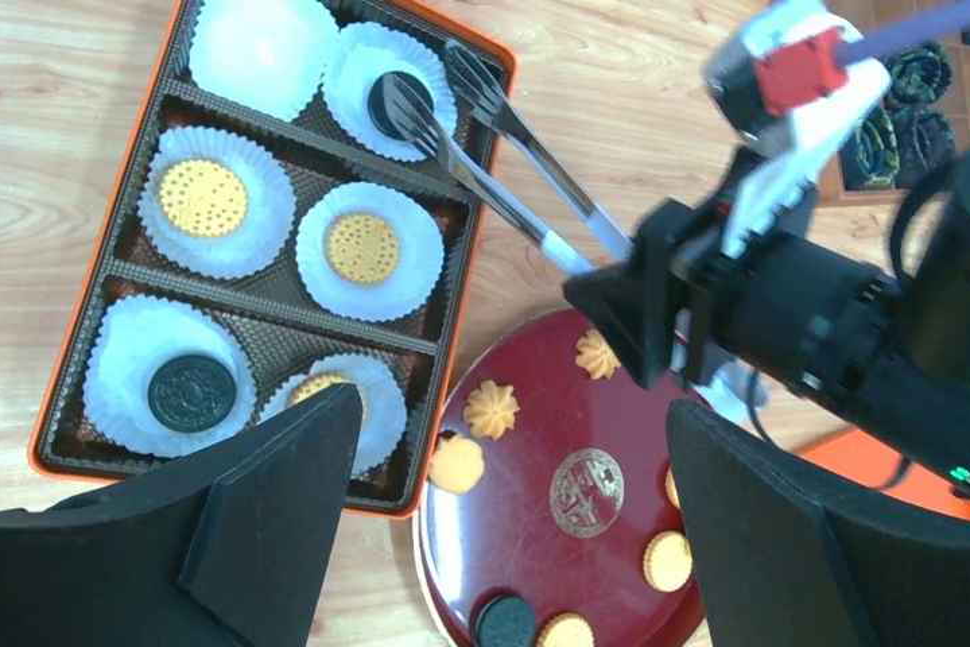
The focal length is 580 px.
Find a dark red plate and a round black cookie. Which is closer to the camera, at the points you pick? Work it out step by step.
Dark red plate: at (543, 535), depth ≈ 44.6 cm
Round black cookie: at (190, 391), depth ≈ 33.5 cm
Comparison: 33.5 < 44.6
Closer to the camera: round black cookie
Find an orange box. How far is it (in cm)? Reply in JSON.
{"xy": [286, 330], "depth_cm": 36.6}
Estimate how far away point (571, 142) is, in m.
0.48
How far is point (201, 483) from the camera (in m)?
0.08
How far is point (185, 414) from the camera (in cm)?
33.3
